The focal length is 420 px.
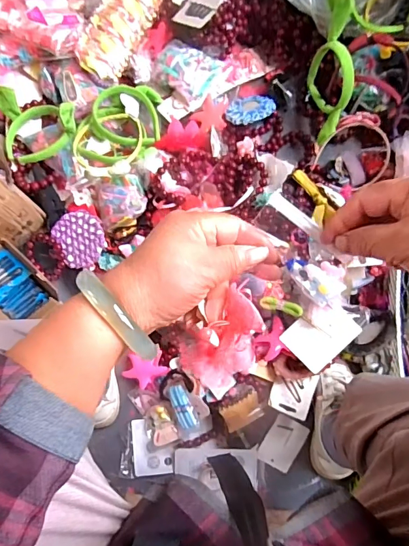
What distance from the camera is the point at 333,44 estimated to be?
763 mm

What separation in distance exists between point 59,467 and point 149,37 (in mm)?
855

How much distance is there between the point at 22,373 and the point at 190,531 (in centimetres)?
19.2

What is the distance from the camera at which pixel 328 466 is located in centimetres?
67.8

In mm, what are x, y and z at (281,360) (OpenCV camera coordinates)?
(126, 144, 684)

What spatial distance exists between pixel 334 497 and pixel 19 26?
86.7cm

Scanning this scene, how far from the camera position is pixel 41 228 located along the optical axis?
77.9cm

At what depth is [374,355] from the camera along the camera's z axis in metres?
0.71

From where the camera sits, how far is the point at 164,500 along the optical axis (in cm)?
34.1

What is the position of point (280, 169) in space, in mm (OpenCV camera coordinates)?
(129, -173, 742)

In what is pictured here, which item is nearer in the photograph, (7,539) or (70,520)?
(7,539)

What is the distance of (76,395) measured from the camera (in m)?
0.26

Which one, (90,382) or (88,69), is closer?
(90,382)

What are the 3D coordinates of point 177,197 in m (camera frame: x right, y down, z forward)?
(-0.047, -0.126, 0.730)

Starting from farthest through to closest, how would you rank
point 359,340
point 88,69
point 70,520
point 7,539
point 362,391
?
point 88,69 > point 359,340 > point 362,391 > point 70,520 > point 7,539

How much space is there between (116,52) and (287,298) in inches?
21.40

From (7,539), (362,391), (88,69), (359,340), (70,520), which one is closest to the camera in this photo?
(7,539)

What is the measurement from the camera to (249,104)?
0.86 metres

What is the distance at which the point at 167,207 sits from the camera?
2.442 feet

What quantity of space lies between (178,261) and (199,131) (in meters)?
0.63

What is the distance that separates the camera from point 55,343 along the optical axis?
255mm

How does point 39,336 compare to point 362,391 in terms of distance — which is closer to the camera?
point 39,336

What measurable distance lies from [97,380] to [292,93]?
78.9 cm
